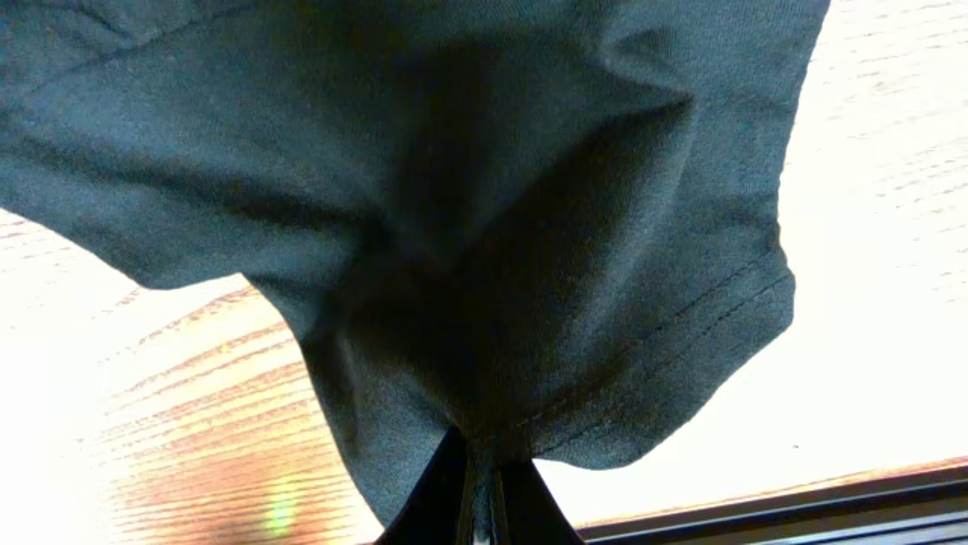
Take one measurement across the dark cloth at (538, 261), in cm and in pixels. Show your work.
True size ≈ 18.4 cm
Edge pixels: (105, 261), (784, 261)
Size in the image = 784 − 105 = 679 px
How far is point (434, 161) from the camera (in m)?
0.116
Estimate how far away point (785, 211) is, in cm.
14.1
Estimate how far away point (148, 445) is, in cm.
18.8
